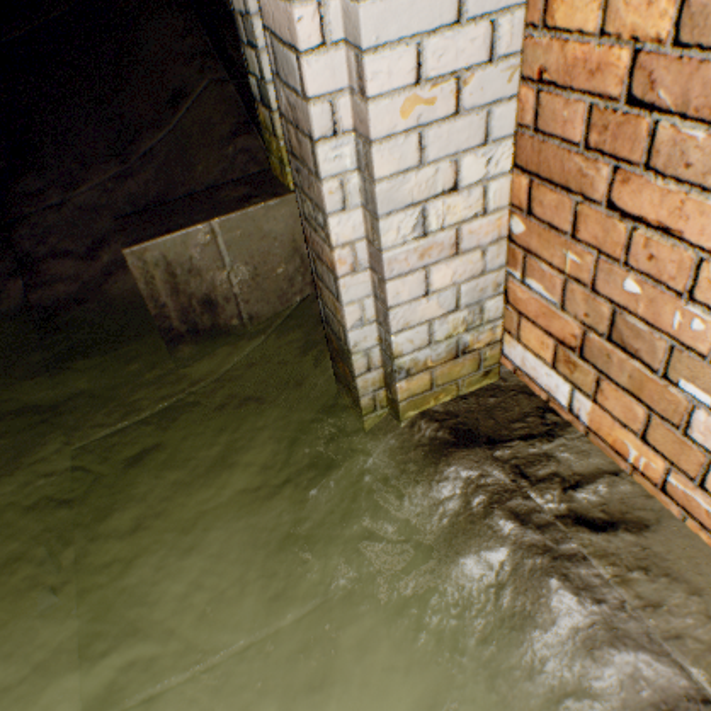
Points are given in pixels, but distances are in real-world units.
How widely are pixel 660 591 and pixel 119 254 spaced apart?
8.82 ft

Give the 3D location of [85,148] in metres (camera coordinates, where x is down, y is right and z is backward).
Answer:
(-1.13, -1.52, -3.13)

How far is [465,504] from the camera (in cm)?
145

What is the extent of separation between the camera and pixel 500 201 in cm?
144

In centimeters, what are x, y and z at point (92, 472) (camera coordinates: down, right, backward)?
(50, -112, -219)

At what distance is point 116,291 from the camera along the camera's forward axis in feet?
8.89

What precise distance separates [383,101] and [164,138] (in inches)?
88.4

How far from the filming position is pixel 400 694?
48.8 inches

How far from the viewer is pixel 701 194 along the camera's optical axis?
103cm

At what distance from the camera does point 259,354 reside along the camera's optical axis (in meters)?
2.41

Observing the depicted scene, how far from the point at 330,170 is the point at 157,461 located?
4.69ft

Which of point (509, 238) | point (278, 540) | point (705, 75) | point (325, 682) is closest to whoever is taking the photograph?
point (705, 75)

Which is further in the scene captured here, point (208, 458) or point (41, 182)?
point (41, 182)

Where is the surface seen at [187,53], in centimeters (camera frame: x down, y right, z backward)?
(-160, -92, -314)

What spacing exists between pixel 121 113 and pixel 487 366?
2657mm

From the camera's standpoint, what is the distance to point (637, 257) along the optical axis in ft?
3.94

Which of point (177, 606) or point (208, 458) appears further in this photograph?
point (208, 458)

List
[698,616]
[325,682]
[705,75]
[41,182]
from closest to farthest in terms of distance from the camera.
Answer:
[705,75], [698,616], [325,682], [41,182]

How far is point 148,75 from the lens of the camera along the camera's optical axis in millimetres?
3228

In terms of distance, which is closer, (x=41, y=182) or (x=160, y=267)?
(x=160, y=267)

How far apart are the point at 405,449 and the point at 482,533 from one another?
14.7 inches

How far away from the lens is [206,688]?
1.40 m

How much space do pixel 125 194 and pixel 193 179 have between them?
40cm
